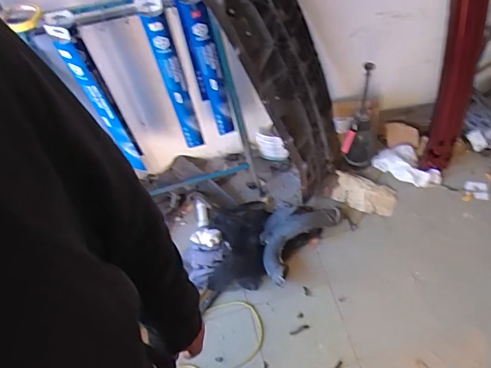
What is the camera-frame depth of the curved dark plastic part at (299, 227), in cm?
161.0
